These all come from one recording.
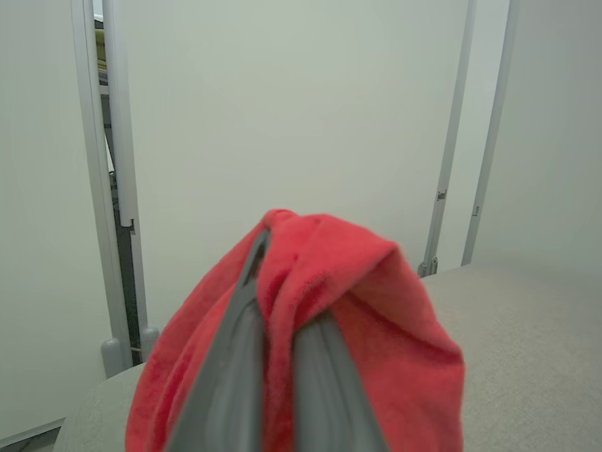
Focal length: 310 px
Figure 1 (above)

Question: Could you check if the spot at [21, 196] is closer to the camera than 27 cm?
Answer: No.

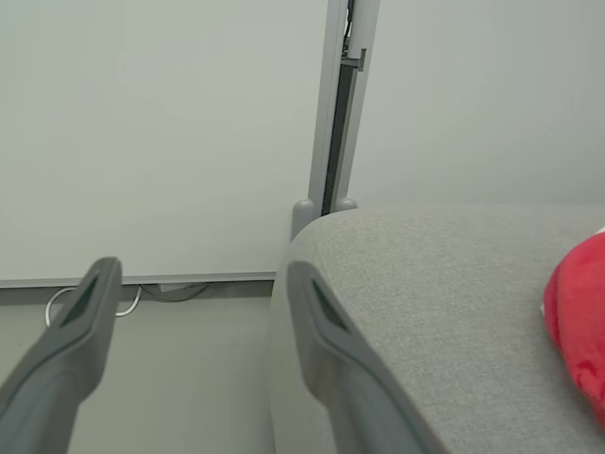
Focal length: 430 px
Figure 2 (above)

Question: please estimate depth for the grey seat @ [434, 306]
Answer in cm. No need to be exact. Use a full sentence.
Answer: The depth at the grey seat @ [434, 306] is 36 cm.

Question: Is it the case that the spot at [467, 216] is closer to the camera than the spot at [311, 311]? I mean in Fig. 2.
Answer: No.

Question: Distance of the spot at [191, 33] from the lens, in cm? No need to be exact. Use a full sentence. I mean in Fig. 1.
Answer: The spot at [191, 33] has a depth from the camera of 55 cm.

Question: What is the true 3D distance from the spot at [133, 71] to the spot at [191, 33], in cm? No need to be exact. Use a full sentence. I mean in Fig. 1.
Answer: The vector from the spot at [133, 71] to the spot at [191, 33] has a length of 13 cm.

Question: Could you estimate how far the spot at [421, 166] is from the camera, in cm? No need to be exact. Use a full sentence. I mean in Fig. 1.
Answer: The estimated depth of the spot at [421, 166] from the camera is 108 cm.

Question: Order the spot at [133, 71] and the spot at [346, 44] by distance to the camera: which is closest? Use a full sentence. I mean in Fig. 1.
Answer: Depth-wise, of the spot at [133, 71] and the spot at [346, 44], the nearer is the spot at [133, 71].

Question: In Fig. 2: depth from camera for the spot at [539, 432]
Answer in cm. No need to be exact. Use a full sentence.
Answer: The estimated depth of the spot at [539, 432] from the camera is 26 cm.

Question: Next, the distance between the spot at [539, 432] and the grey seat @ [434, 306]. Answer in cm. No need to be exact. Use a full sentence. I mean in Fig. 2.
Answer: The grey seat @ [434, 306] lies at a distance from the spot at [539, 432] of about 12 cm.

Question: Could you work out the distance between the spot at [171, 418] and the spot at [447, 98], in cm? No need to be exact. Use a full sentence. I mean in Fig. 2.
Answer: The distance of the spot at [171, 418] from the spot at [447, 98] is about 69 cm.

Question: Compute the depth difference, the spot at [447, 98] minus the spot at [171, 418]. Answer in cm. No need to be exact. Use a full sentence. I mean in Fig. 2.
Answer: How much farther the spot at [447, 98] is than the spot at [171, 418] from the camera: 16 cm.

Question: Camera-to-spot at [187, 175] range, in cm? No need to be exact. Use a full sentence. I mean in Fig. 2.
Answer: The camera is separated from the spot at [187, 175] by 74 cm.

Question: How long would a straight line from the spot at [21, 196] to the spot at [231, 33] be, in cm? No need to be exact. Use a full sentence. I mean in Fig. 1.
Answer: distance from the spot at [21, 196] to the spot at [231, 33] is roughly 49 cm

